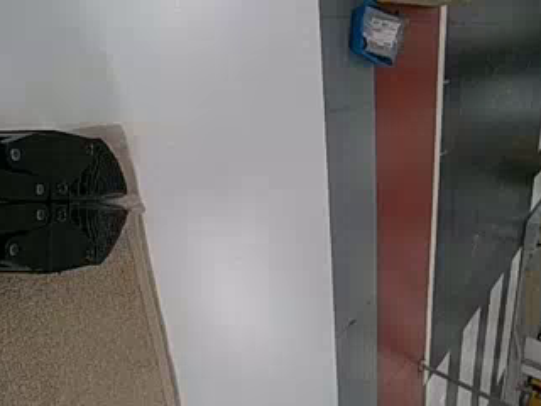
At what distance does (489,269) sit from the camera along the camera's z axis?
4.545 m

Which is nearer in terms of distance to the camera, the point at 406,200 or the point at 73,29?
the point at 73,29

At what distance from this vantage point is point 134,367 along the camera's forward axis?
0.857 ft

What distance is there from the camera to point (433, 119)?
2.612 metres

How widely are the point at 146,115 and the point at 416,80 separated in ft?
7.945

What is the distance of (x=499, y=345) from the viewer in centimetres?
561.1

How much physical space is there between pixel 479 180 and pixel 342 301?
239.0 cm

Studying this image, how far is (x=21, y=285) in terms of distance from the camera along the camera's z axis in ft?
0.655

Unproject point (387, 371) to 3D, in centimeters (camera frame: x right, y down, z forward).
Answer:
(85.4, 123.1, 272.2)

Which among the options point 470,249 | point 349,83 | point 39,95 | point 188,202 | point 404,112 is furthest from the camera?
point 470,249

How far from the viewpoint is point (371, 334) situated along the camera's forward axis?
7.935ft

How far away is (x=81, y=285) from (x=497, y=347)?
263.09 inches

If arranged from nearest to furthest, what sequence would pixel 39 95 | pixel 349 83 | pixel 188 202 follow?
1. pixel 39 95
2. pixel 188 202
3. pixel 349 83

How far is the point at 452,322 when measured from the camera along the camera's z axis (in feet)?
12.310

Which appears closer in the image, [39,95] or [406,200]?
[39,95]

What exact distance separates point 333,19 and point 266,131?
1.546 m

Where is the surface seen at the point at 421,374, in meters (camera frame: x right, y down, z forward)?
(1.335, 1.522, 3.313)

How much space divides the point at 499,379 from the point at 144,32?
290.97 inches

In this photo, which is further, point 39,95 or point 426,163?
point 426,163

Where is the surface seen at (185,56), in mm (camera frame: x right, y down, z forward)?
(-60, -102, 251)

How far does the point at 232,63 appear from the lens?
11.04 inches

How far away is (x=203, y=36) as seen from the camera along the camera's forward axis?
25.8 centimetres

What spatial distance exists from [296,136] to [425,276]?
2.953m
